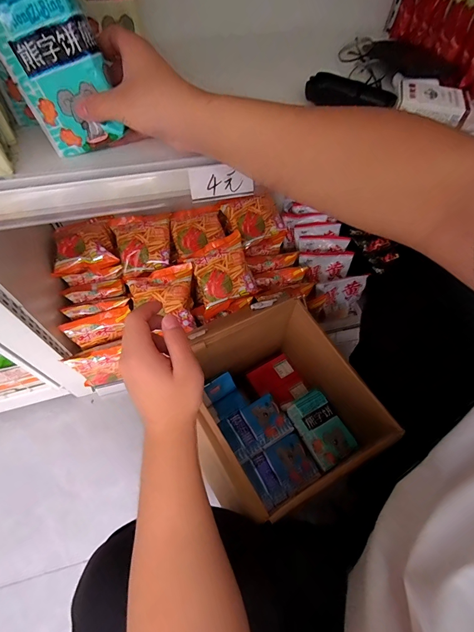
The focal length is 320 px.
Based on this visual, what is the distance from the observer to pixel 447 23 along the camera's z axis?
464mm

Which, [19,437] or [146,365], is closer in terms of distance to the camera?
[146,365]

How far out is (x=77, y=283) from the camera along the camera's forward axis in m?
0.73

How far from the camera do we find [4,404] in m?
0.75

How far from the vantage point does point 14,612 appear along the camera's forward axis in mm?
626

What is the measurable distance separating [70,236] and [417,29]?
72.9 centimetres

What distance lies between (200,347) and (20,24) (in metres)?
0.42

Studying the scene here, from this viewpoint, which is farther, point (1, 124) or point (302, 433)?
point (302, 433)

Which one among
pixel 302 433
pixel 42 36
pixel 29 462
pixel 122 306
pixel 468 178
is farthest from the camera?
pixel 29 462

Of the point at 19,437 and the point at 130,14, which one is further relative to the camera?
the point at 19,437

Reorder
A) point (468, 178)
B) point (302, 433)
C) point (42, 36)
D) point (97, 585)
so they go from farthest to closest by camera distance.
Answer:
point (302, 433), point (97, 585), point (42, 36), point (468, 178)

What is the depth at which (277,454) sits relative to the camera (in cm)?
58.9

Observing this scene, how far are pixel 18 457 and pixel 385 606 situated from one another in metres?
0.82

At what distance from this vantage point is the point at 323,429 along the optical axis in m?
0.61

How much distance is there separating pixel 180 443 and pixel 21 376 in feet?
1.78

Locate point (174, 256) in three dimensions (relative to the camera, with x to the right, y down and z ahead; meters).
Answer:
(-0.146, -0.141, 0.760)

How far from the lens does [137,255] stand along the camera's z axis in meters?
0.70

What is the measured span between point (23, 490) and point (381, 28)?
1189mm

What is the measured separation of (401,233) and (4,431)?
958 millimetres

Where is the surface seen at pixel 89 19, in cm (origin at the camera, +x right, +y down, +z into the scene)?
(-19.4, -39.2, 42.6)

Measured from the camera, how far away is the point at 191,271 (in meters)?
0.67

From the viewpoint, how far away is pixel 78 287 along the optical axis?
0.71 meters

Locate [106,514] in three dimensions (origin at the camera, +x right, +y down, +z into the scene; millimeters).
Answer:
(-291, 442, 719)
